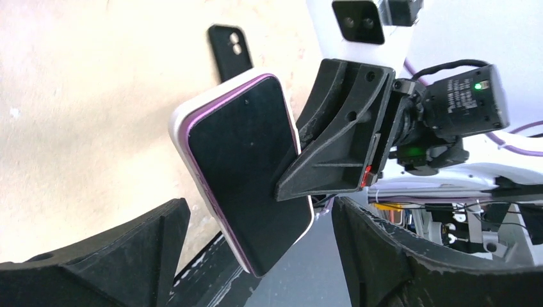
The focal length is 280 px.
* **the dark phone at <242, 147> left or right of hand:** Left
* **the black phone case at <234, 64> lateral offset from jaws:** Left: 5.8 cm
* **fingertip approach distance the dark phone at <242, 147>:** 3.0 cm
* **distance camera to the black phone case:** 44.3 cm
